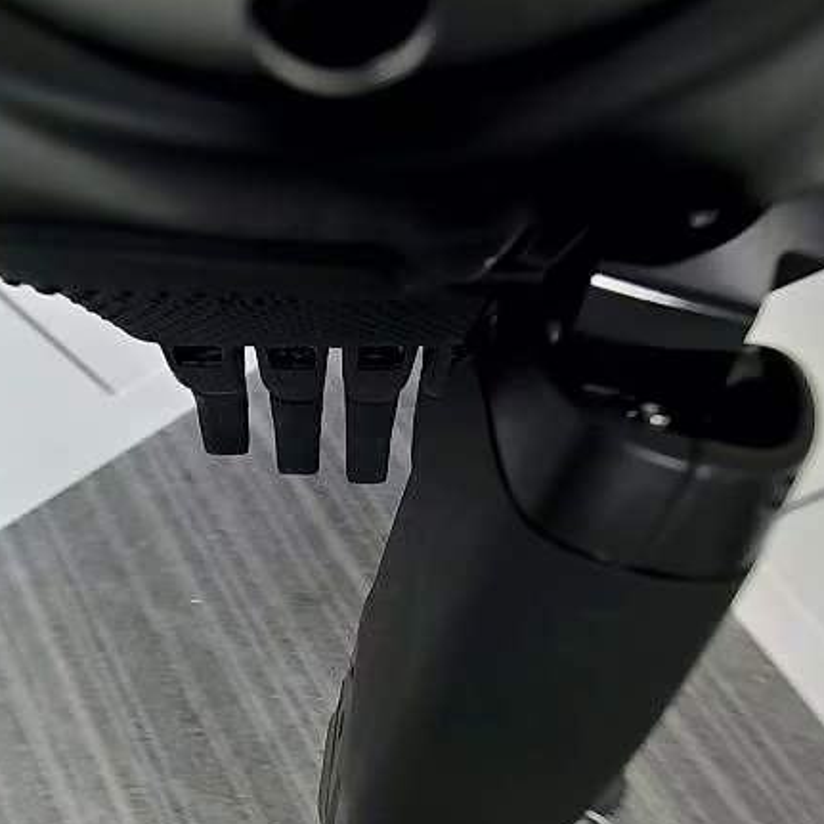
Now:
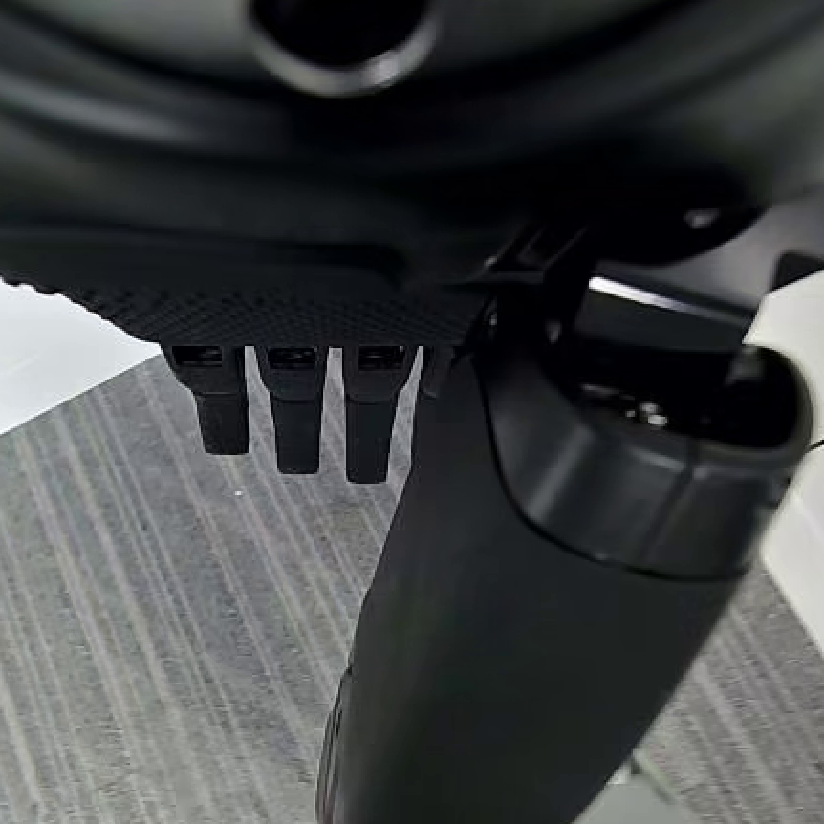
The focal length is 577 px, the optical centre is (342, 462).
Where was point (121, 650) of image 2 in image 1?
[82, 787]
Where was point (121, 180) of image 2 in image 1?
on the gripper
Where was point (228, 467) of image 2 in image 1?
[183, 573]
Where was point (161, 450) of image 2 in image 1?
[112, 563]
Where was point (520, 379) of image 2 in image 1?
on the gripper
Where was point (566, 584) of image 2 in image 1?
on the gripper
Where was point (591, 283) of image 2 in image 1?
on the gripper
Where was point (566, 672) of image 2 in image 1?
on the gripper
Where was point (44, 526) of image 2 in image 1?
out of view
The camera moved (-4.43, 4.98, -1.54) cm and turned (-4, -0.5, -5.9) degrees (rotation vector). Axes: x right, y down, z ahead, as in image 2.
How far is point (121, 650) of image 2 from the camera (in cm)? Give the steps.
Same point in image 1: (82, 787)
Lens distortion: small
Without the rotation = (82, 787) rotated by (4, 0.5, 5.9) degrees = (68, 708)
Parallax in y = 708 - 650 = 58 px
Pixels from centre = 708 - 462 = 246 px
Depth = (focal length * move down - pixels from centre * move ahead) / parallax = (577 * 4.98 - 246 * (-1.54)) / 58 = (2873.46 - (-378.84)) / 58 = 3252.3 / 58 = 56.1 cm
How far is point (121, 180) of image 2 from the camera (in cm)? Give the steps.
Same point in image 1: it moves with the camera, so can't triangulate
Depth ~ 5.4 cm
